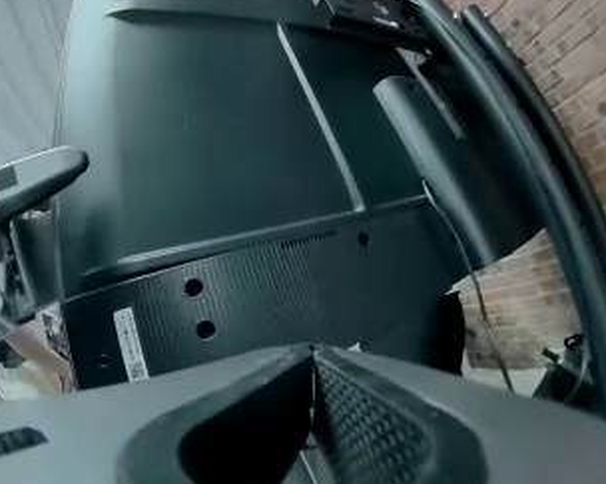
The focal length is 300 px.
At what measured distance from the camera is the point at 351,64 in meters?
0.406

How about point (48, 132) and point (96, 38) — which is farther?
point (48, 132)

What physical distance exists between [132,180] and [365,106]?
30.7cm

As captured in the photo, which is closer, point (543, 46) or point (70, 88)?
point (70, 88)

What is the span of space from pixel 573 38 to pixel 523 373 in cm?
130.7

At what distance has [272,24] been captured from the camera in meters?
0.379

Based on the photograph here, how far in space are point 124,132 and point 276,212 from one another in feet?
0.539

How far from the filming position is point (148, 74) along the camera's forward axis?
0.279 m

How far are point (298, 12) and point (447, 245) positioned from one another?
0.428 metres

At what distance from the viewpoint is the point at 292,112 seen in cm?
33.4

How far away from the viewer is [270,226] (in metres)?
0.253

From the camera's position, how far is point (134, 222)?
22.9 cm

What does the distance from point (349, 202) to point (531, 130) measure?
28.3 centimetres

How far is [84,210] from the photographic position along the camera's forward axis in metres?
0.217

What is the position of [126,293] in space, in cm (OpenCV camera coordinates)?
(-12.8, 4.0, 20.5)

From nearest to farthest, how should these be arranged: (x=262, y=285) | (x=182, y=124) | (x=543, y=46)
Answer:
(x=262, y=285) < (x=182, y=124) < (x=543, y=46)

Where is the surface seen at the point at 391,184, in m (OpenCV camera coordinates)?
(0.106, -0.068, 0.348)

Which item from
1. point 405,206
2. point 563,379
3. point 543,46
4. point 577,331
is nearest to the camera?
point 405,206

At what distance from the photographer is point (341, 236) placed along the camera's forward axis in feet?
0.923

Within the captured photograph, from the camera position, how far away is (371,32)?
0.360 m

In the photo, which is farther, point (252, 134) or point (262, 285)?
point (252, 134)

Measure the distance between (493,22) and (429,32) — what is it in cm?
77.0

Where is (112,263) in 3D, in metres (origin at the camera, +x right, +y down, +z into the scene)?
(-0.144, 0.019, 0.210)
